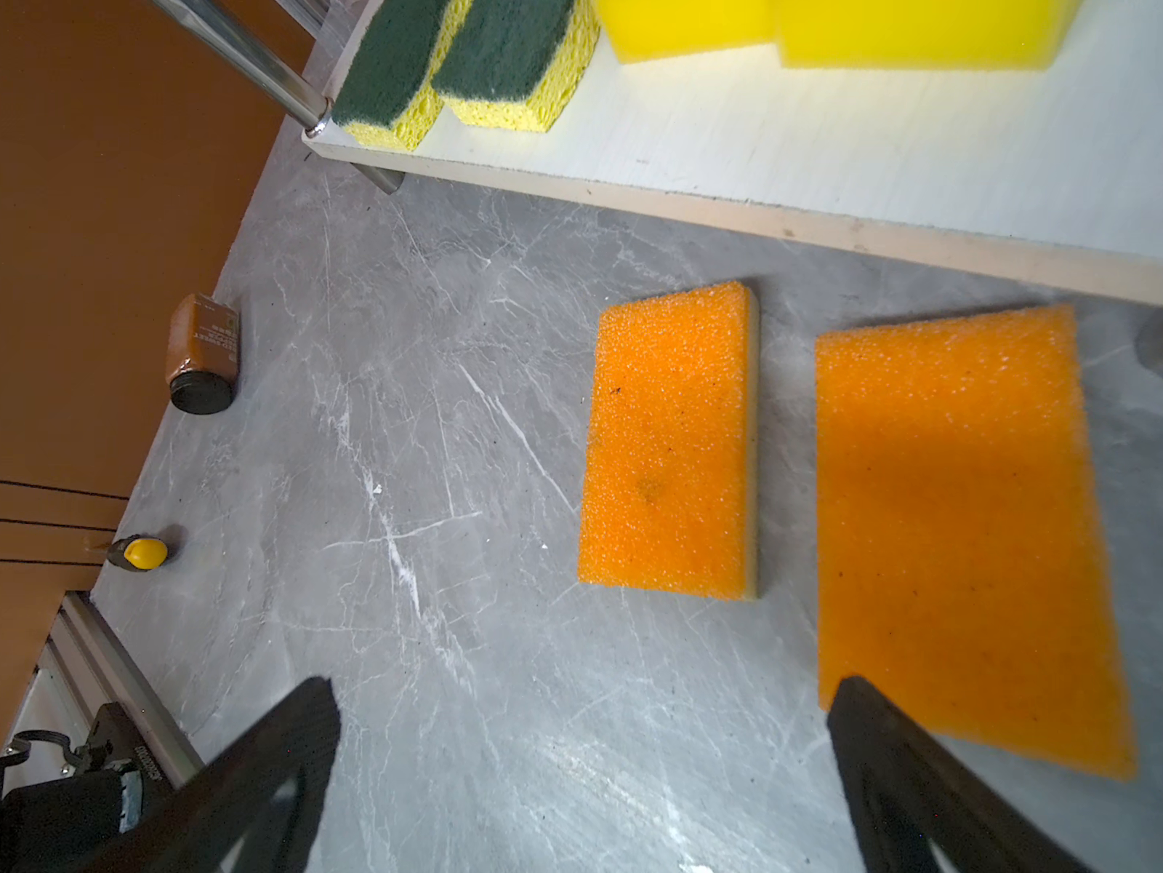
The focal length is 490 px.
[request] If someone wrongly assumed the brown bottle @ (201, 356) and the rectangular orange-topped foam sponge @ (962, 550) were equally far from the camera, would they overestimate or underestimate how big the rectangular orange-topped foam sponge is compared with the brown bottle @ (201, 356)?
[reply] overestimate
[request] From the camera's view, is it untrue that the brown bottle @ (201, 356) is not to the right of the rectangular orange-topped foam sponge?
[reply] no
[request] From the camera's view, the rectangular orange-topped foam sponge is on which side of the brown bottle @ (201, 356): left or right?
[reply] right
[request] When painting this scene from back to front, would the rectangular orange-topped foam sponge be painted before the brown bottle @ (201, 356)?
[reply] no
